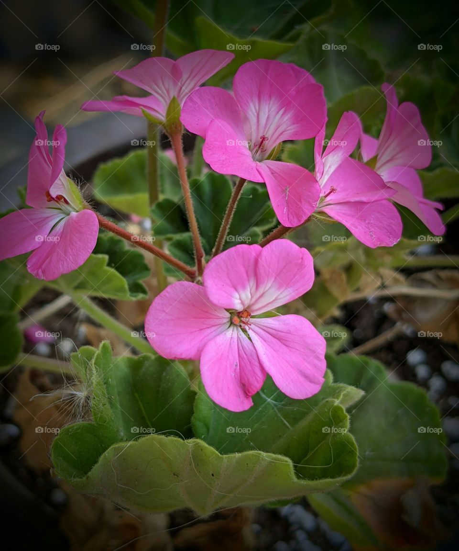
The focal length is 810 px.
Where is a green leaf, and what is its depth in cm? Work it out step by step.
Pixel: (177, 474)
Edges: (54, 463), (335, 485)
Apparent size = sqrt((335 - 54)**2 + (485 - 463)**2) = 282 px
Physical size ~ 5.9 cm
Depth = focal length * physical size / apparent size = 810 * 5.9 / 282 = 16.9 cm
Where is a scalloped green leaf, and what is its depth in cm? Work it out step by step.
Pixel: (109, 272)
Edges: (47, 284), (147, 266)
Apparent size = sqrt((147 - 47)**2 + (284 - 266)**2) = 102 px
Physical size ~ 2.7 cm
Depth = focal length * physical size / apparent size = 810 * 2.7 / 102 = 21.4 cm
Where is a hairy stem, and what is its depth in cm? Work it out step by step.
Pixel: (188, 199)
Edges: (175, 132), (201, 274)
Apparent size = sqrt((201 - 175)**2 + (274 - 132)**2) = 144 px
Physical size ~ 3.4 cm
Depth = focal length * physical size / apparent size = 810 * 3.4 / 144 = 19.1 cm
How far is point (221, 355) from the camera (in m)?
0.16
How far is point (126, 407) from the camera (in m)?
0.19
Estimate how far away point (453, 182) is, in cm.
24.8
